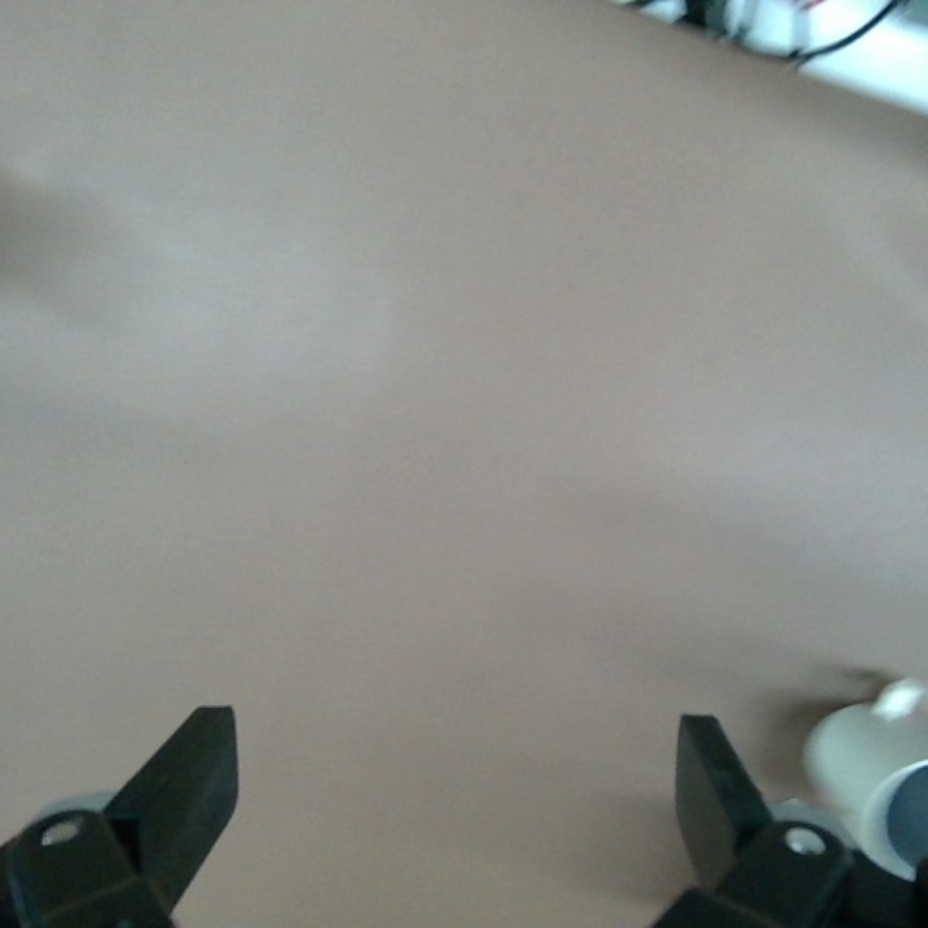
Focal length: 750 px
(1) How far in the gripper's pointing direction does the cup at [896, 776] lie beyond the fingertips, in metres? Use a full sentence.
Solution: Along the tool axis, the cup at [896, 776] sits beyond the tool tip by 0.299 m.
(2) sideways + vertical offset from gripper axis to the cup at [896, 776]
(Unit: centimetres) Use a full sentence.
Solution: It's 26.0 cm right and 15.9 cm down in the gripper's frame.
